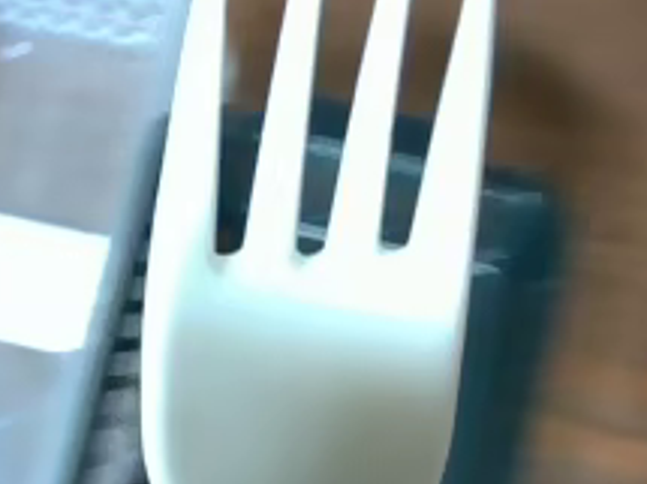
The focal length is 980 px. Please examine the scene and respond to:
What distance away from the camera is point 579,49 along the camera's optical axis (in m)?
0.366

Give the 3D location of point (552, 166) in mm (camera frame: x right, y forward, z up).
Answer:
(83, 360, 27)

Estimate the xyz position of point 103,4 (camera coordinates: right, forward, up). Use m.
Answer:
(-0.076, 0.340, 0.081)

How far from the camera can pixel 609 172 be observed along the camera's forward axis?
1.171ft

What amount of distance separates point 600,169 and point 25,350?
0.741 ft

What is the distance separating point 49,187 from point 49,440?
0.324 ft

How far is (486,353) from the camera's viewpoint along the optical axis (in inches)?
13.82

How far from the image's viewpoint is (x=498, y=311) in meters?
0.352

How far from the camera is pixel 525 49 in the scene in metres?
0.369

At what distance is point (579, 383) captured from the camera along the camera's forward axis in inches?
13.57

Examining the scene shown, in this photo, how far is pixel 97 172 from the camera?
1.252ft

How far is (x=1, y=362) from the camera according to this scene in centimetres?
37.4

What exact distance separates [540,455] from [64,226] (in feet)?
0.651

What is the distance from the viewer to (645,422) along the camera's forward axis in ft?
1.114

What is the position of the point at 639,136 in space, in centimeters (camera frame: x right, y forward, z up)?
(11.3, 35.8, 3.7)
